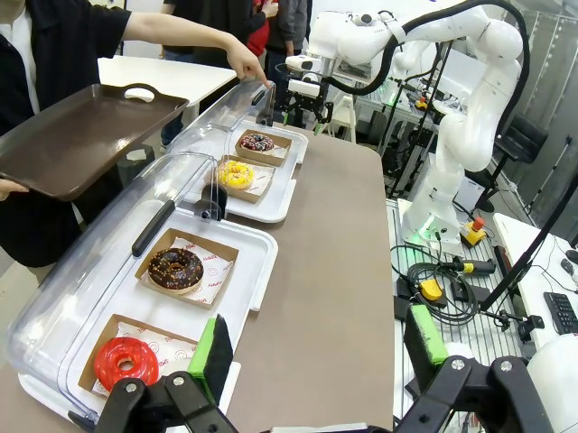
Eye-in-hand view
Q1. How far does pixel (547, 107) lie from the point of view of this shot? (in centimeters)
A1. 257.7cm

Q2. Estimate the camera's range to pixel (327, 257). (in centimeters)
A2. 66.2cm

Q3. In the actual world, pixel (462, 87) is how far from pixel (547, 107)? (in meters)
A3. 1.237m

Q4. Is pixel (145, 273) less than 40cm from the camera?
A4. no

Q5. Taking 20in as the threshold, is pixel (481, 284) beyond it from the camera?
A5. yes

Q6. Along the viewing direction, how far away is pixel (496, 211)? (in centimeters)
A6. 284.6cm

